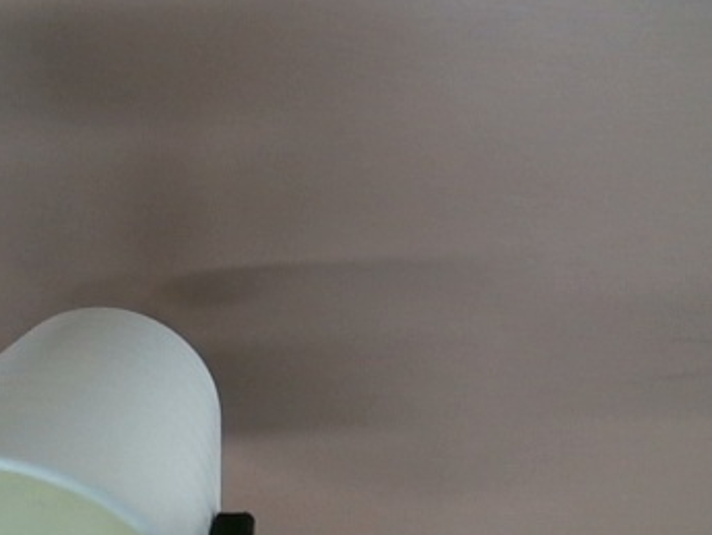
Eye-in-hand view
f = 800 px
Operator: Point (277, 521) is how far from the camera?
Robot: 0.249 m.
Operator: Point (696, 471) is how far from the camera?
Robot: 0.251 m.
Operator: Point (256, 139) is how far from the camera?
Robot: 0.209 m.
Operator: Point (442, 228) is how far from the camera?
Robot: 0.220 m.
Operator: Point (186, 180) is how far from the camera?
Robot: 0.211 m.
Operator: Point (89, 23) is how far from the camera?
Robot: 0.196 m.
